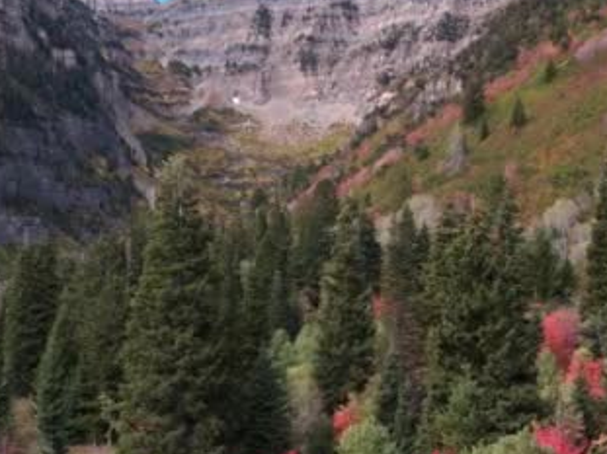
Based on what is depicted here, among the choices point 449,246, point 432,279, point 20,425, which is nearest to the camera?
point 449,246

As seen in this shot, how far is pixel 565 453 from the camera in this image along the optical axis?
39.4 metres

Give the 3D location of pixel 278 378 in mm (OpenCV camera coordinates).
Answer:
(-1538, 9320, 62012)

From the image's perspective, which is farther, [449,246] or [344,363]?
[344,363]

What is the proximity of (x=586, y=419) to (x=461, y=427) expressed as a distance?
628cm

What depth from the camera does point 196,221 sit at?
55403 millimetres

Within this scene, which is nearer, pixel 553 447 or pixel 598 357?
pixel 553 447

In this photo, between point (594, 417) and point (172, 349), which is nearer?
point (594, 417)

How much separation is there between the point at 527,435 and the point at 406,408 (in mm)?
21076

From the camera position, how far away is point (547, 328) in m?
68.5

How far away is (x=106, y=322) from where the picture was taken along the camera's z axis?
74.6 metres

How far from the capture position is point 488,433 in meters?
41.6

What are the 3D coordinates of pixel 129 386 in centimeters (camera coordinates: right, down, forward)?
(-875, 811, 5184)

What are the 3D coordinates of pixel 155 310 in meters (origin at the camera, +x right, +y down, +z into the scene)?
(-7.60, 4.33, 52.74)

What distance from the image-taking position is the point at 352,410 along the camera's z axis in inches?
2596

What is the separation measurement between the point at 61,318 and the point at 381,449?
4365cm

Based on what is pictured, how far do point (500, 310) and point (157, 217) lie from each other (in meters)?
20.7

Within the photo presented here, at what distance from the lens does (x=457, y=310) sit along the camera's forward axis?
143 feet

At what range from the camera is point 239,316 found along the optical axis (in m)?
60.8

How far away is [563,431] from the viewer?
1662 inches

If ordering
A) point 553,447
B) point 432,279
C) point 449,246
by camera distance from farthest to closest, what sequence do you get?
1. point 432,279
2. point 449,246
3. point 553,447

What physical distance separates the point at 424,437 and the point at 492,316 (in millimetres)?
8190

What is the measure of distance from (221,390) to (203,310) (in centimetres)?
426
